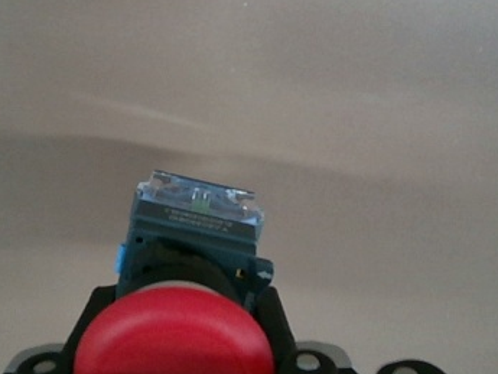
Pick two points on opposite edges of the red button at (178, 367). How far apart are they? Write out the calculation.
Actual size ≈ 3.9 cm
Endpoints: (75, 367), (273, 367)
Size in the image = 273 - 75 = 198 px
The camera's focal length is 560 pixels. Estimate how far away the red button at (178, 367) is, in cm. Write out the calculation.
Depth = focal length * actual size / size in the image = 560 * 3.9 / 198 = 11.0 cm
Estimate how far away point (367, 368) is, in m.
0.255
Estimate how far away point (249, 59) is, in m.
0.203
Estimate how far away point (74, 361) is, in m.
0.115
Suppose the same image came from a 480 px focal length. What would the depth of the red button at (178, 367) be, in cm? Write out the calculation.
Depth = focal length * actual size / size in the image = 480 * 3.9 / 198 = 9.5 cm
